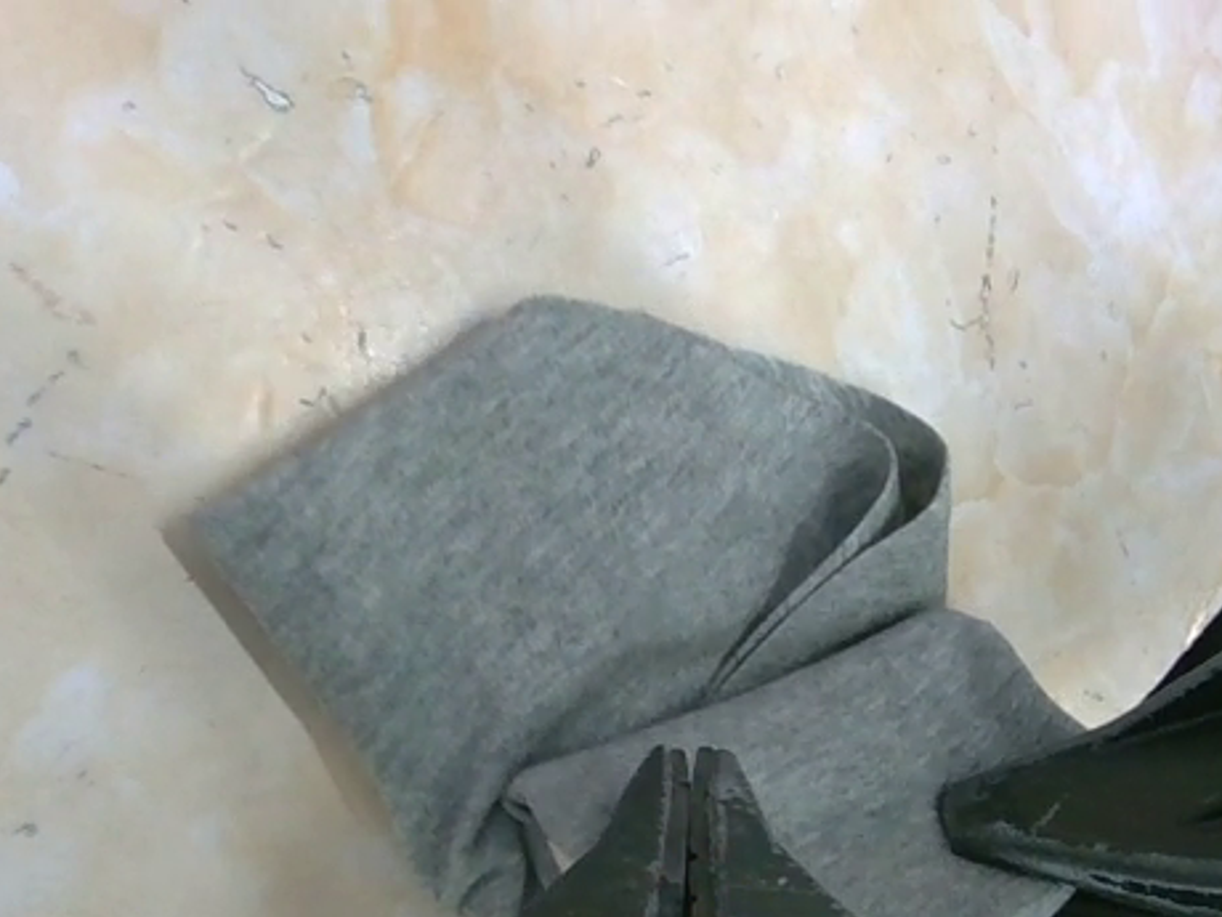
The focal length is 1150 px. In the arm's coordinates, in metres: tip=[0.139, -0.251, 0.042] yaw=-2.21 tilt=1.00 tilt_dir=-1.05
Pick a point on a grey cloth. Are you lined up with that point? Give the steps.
Grey cloth: at (591, 562)
Going straight down, the gripper lands at: (581, 759)
Gap right in the image ≈ -0.003 m
Gap up in the image ≈ 0.029 m
Image right, in the arm's axes = (cos(yaw), sin(yaw)) = (cos(-2.21), sin(-2.21)) = (-0.597, -0.803)
Image up, in the arm's axes = (-sin(yaw), cos(yaw)) = (0.803, -0.597)
Move = gap right * image right + gap up * image up = -0.003 * (-0.597, -0.803) + 0.029 * (0.803, -0.597) = (0.025, -0.015) m
New position = tip + move = (0.139, -0.251) + (0.025, -0.015) = (0.164, -0.266) m
Distance to move = sqrt(0.025^2 + (-0.015)^2) = 0.029 m
Lined up (within 0.02 m)? 0.029 >= 0.02, so no
